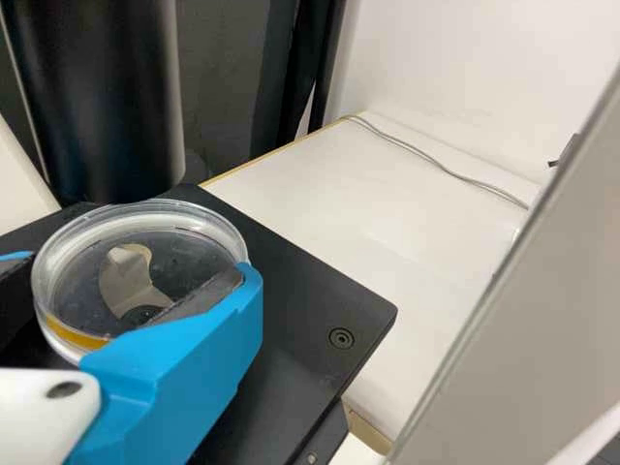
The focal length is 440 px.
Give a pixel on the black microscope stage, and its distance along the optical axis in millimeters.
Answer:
(301, 314), 223 millimeters

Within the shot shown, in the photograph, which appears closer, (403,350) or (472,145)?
(403,350)

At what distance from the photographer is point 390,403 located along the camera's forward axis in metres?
0.41

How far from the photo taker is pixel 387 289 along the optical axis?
530 millimetres

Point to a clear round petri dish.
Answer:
(88, 254)

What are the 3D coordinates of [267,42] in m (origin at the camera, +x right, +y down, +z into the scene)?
(-0.086, -0.383, 0.886)

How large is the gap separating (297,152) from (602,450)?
0.63 m

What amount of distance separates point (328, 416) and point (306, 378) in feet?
0.06

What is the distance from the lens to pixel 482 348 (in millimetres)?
76

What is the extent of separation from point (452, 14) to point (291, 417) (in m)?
0.79

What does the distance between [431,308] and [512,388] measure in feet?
1.50

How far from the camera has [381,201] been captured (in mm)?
683

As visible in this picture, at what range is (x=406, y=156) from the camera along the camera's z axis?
2.660ft

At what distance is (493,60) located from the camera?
764mm

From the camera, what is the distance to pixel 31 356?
17.5 centimetres

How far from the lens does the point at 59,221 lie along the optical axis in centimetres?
24.8

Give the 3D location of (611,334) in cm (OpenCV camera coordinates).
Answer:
(4.2, 1.4, 6.1)

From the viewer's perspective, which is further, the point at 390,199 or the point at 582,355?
the point at 390,199

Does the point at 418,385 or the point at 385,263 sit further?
the point at 385,263
